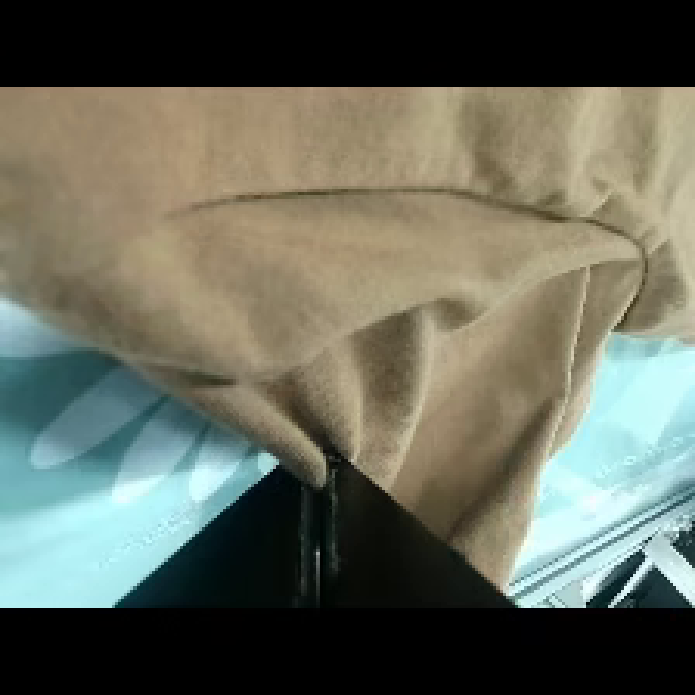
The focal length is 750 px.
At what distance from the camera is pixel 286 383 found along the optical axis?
0.134 meters

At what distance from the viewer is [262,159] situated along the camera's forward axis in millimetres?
115
